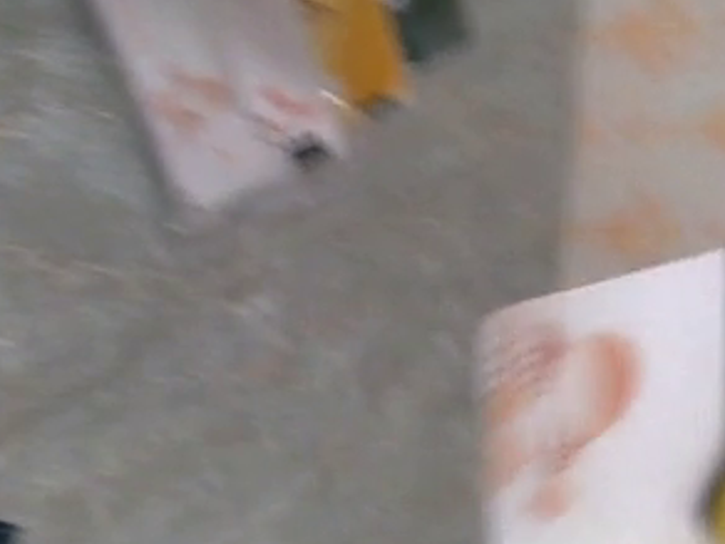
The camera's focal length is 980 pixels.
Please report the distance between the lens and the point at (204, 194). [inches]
around 13.5 in
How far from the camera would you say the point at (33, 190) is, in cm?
around 28.5 cm
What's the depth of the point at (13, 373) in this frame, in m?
around 0.282 m
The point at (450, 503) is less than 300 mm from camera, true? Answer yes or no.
no
